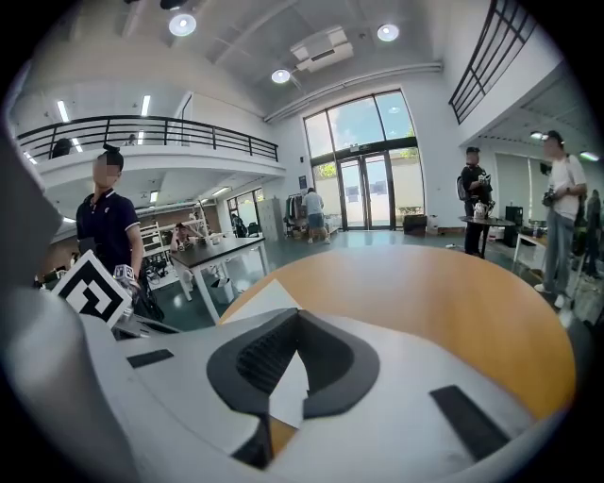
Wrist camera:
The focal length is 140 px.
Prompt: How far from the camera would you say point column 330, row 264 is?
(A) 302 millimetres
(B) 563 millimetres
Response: (B)

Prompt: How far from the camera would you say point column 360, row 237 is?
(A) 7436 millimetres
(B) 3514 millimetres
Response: (B)

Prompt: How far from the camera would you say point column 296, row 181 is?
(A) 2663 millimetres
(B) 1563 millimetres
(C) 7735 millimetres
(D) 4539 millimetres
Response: (D)

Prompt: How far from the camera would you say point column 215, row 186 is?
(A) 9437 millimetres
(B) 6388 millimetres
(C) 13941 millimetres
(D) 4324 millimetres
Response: (D)

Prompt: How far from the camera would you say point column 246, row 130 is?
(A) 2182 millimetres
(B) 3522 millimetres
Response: (B)

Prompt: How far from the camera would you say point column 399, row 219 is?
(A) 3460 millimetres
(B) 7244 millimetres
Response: (A)

